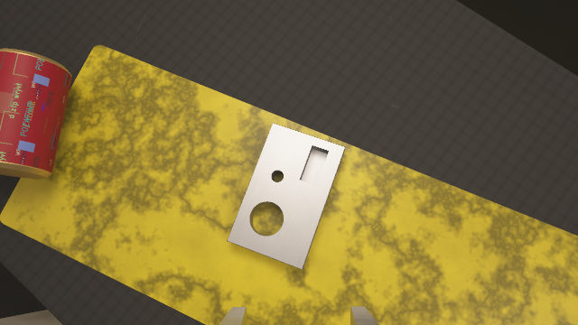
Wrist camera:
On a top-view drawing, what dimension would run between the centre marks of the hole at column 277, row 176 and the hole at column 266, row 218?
4 centimetres.
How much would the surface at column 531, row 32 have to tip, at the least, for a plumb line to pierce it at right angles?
90°.
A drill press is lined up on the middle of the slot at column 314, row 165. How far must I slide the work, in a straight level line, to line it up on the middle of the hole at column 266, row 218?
7 centimetres.
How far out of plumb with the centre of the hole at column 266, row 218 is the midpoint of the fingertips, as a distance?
7 centimetres.
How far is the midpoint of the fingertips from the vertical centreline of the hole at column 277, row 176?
10 centimetres.
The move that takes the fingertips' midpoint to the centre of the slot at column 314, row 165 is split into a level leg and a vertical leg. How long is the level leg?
10 centimetres.
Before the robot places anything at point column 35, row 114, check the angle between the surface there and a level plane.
57°.
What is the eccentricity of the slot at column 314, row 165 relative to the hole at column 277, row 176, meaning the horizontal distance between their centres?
4 centimetres.
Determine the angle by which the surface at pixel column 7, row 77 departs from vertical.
77°.
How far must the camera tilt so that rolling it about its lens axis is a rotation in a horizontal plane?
13°.
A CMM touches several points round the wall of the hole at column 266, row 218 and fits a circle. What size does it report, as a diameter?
3 centimetres.
